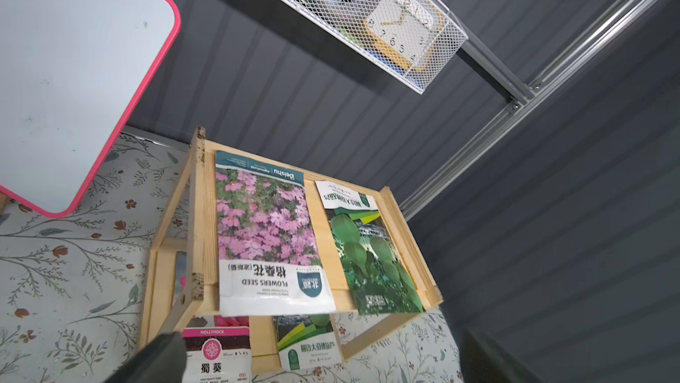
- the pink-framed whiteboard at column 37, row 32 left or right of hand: Left
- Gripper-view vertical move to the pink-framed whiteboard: Up
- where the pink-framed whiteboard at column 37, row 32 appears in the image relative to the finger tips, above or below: Above
